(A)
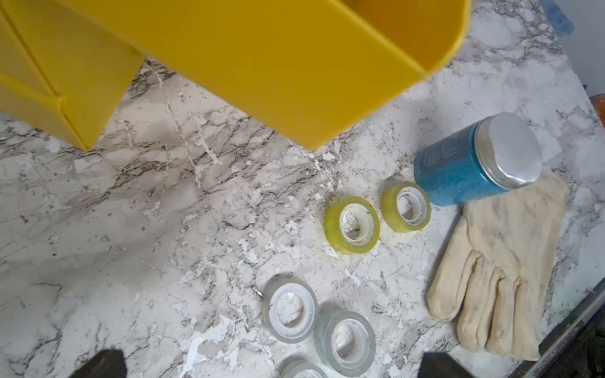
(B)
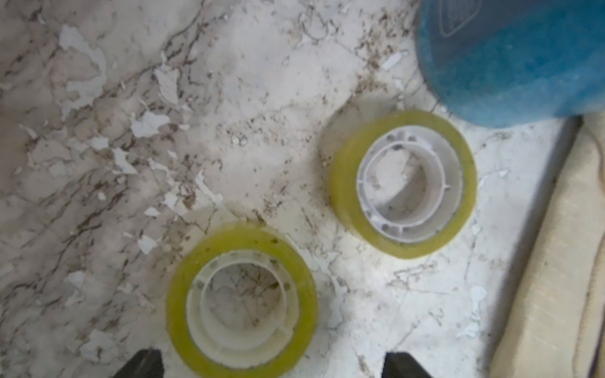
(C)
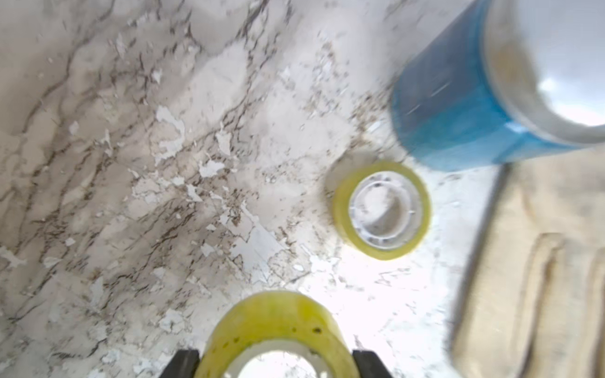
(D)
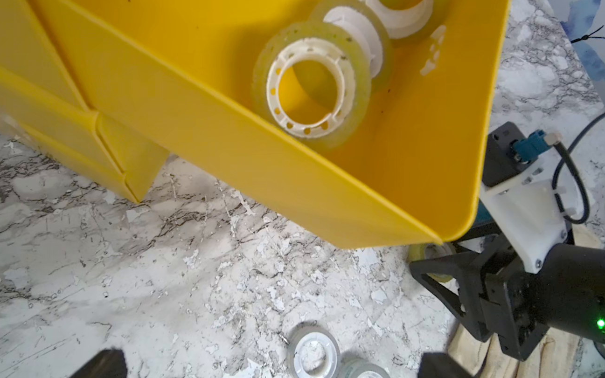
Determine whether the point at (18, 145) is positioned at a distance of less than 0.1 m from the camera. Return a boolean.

False

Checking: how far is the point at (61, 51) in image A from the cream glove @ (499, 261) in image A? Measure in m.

Approx. 0.409 m.

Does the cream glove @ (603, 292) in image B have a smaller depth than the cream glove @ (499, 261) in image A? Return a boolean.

True

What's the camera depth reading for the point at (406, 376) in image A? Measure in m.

Approx. 0.290 m.

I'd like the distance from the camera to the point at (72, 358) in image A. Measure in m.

Approx. 0.192 m.

